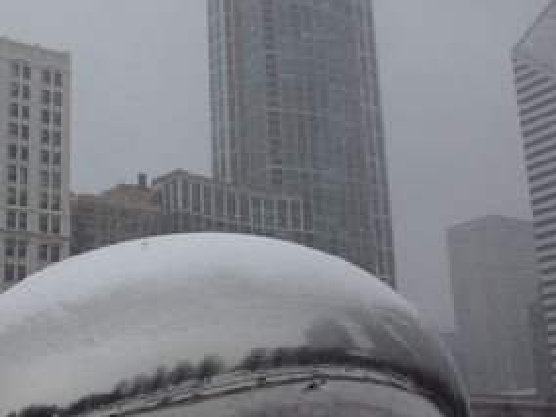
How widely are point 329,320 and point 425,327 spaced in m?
3.30

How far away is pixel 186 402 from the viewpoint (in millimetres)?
17998

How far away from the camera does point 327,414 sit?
1933 centimetres

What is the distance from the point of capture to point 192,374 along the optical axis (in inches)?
713

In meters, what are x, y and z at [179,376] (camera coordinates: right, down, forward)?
(-1.81, 3.09, 18.03)

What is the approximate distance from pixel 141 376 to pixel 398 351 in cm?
557

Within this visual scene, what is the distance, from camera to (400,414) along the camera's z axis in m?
20.4

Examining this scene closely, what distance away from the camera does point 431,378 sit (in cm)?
2120

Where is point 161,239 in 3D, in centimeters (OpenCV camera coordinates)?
(-254, 69, 2139)

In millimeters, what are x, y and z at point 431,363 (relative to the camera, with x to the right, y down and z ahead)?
(3226, 3278, 21296)

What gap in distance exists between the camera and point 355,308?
2024cm

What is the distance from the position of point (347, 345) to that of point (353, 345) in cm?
14

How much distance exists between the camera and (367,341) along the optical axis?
1993 cm

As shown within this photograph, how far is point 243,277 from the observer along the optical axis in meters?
19.6

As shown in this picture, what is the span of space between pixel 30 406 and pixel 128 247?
4.39m

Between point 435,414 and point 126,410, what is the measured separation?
7.22 metres

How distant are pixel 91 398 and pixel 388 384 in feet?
19.9

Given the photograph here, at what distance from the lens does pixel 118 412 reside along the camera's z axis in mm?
17619
